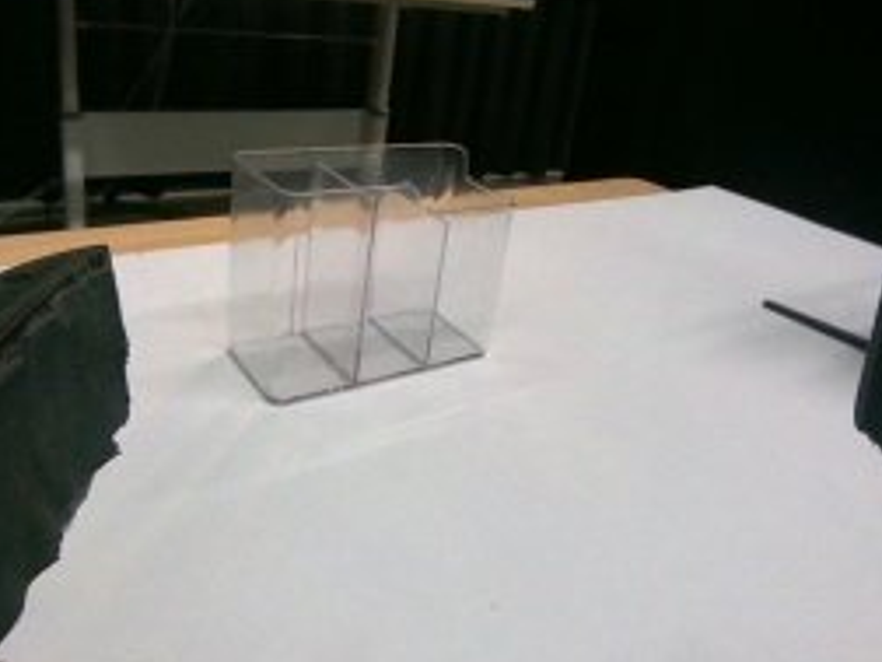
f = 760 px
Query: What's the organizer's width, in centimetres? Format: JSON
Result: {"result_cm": 13.6}
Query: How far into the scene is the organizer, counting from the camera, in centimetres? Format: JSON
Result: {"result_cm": 34.1}
